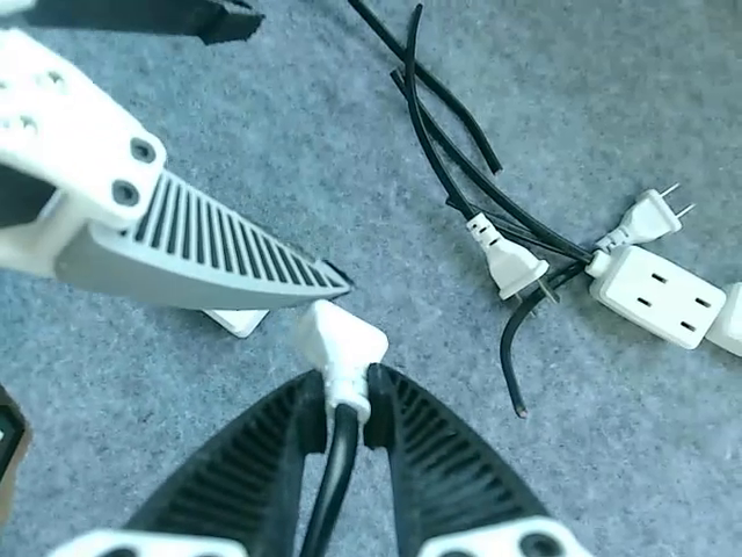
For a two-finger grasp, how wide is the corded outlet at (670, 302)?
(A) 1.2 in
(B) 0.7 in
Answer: (A) 1.2 in
